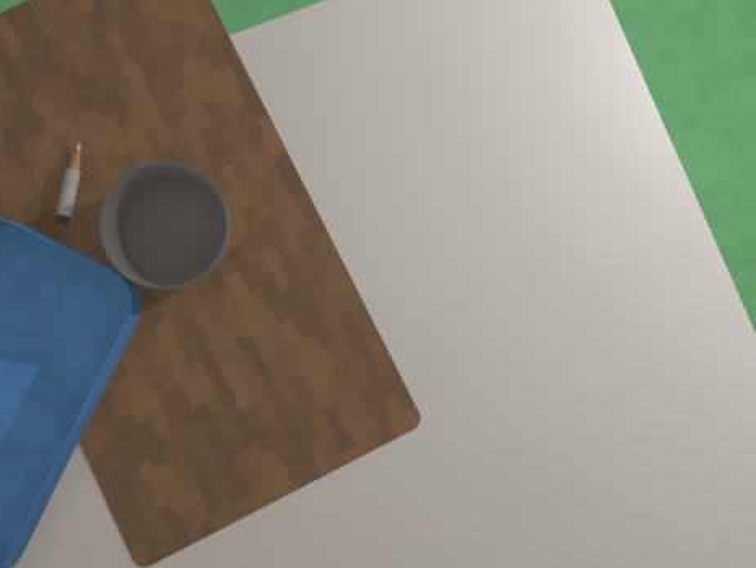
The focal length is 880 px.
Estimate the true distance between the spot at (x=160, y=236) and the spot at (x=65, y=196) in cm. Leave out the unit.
12.2
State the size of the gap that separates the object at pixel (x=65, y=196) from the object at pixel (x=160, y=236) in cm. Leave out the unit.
6.2
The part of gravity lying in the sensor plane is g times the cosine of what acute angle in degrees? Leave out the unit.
85
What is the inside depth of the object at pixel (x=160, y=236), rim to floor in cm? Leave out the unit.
8.3
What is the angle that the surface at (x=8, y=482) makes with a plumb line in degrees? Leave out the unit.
90
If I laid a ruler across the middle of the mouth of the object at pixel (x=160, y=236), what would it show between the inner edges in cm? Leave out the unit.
13.8
